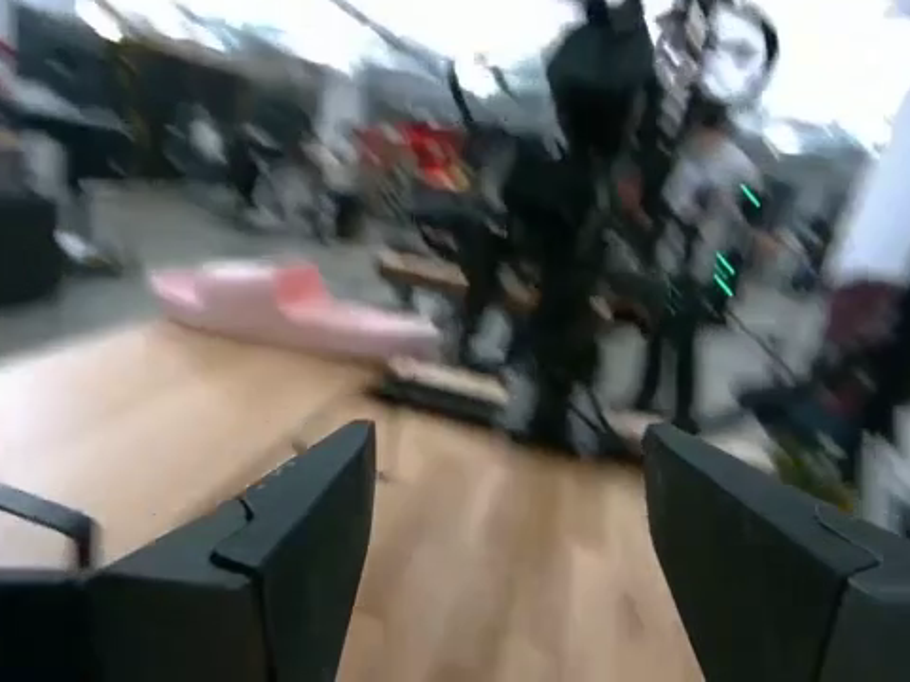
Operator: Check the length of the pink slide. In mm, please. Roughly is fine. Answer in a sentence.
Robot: Taking its longest dimension, the pink slide measures about 244 mm.
